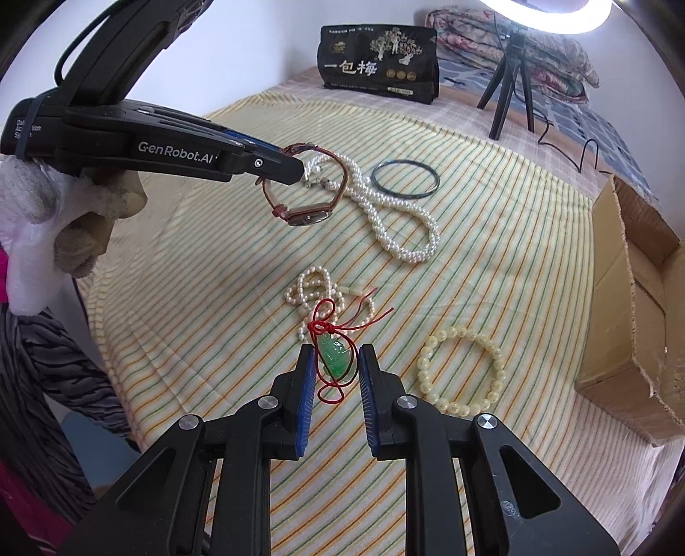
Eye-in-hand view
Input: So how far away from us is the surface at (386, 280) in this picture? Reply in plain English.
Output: The surface at (386, 280) is at a depth of 7.3 inches.
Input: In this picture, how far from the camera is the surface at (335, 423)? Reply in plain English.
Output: Looking through the camera, the surface at (335, 423) is about 5.5 inches away.
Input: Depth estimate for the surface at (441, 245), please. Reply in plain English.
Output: The surface at (441, 245) sits 7.7 inches from the camera.
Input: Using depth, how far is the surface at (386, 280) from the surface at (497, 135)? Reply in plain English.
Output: The vector from the surface at (386, 280) to the surface at (497, 135) has a length of 12.9 inches.
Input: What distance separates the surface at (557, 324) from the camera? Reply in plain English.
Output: Seen from the camera, the surface at (557, 324) lies at a depth of 5.9 inches.
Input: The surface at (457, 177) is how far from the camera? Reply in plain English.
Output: The range from the camera to the surface at (457, 177) is 9.5 inches.
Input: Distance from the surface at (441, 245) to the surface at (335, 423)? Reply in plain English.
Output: A string stretched from the surface at (335, 423) to the surface at (441, 245) would measure 5.9 inches.
